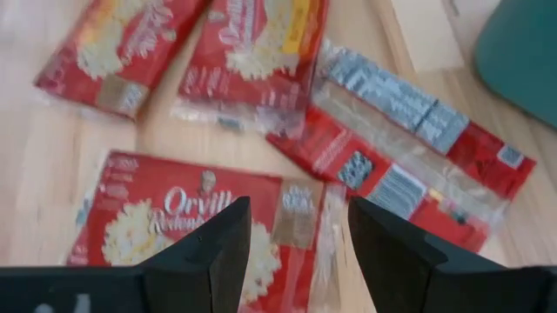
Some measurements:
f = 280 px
> Figure out the distance from the fingertips to the red popcorn bag at 105,68. I need it in centimetres. Roughly is fine. Leave out the unit.
21
